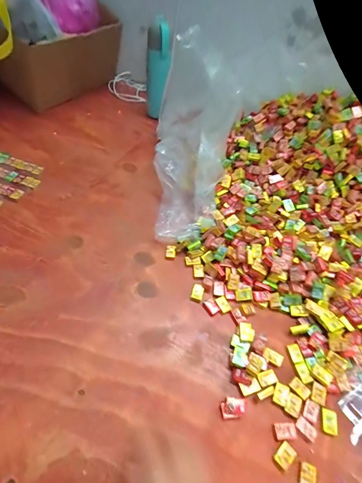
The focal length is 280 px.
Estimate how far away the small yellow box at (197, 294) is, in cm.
44.8
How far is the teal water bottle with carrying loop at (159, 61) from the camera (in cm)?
70.5
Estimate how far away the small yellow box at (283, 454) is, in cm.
32.7
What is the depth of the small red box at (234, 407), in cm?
35.3
